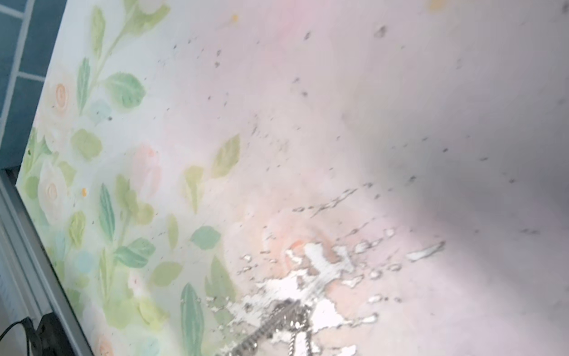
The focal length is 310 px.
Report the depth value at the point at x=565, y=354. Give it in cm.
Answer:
12.3
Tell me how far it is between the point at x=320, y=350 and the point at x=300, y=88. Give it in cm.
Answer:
13.2
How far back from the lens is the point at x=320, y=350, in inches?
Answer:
6.5
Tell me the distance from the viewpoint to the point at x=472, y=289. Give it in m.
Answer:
0.136
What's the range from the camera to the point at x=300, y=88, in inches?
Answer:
6.7
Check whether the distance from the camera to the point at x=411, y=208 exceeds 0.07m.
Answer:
Yes.
